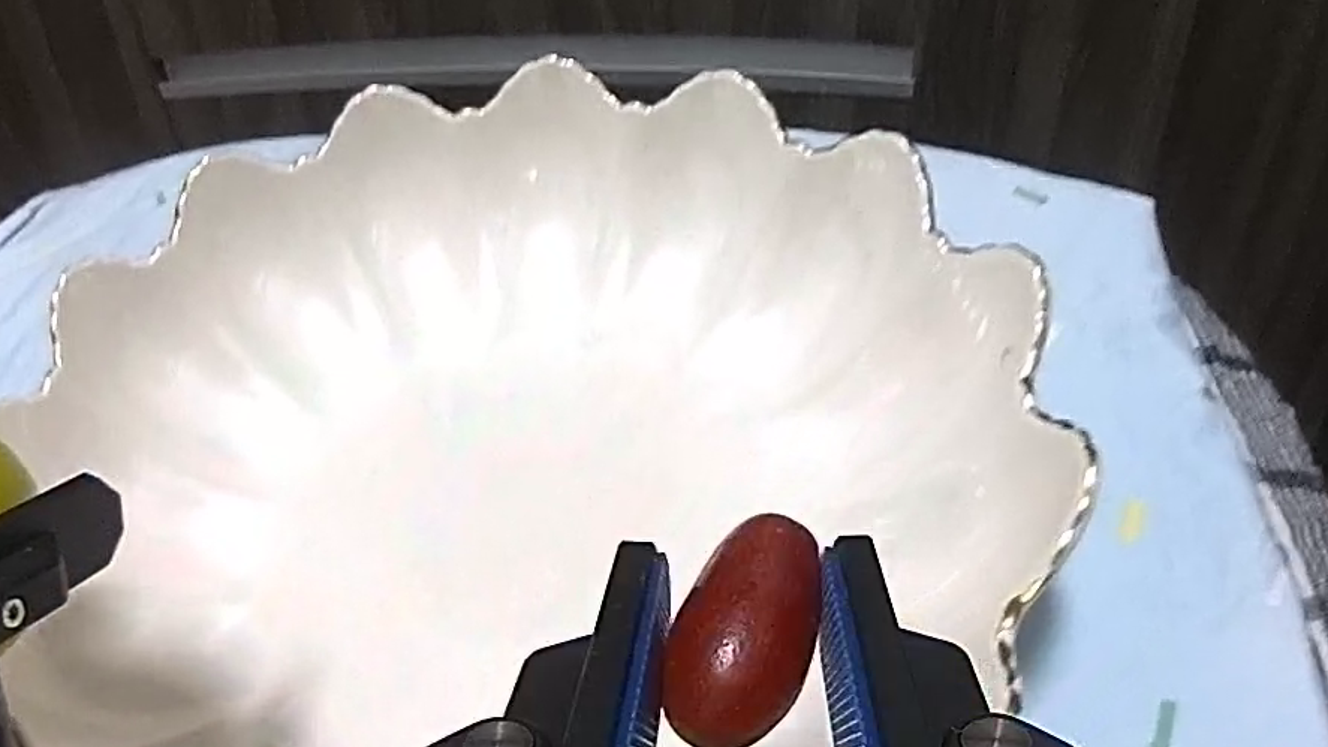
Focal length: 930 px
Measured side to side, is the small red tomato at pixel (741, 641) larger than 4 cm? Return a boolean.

false

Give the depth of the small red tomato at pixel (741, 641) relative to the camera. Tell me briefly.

The distance between the lens and the small red tomato at pixel (741, 641) is 9.9 cm.

